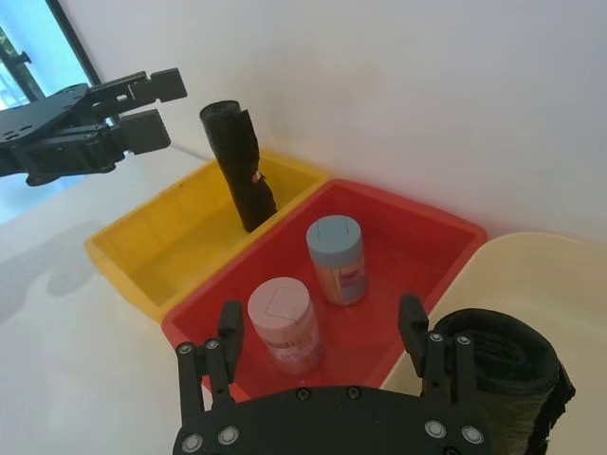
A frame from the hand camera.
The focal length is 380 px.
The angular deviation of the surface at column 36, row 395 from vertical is 90 degrees.
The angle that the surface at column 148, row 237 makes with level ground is 87 degrees.
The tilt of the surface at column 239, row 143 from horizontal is 84 degrees.
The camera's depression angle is 41 degrees.
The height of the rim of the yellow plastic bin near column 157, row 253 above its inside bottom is 7cm.
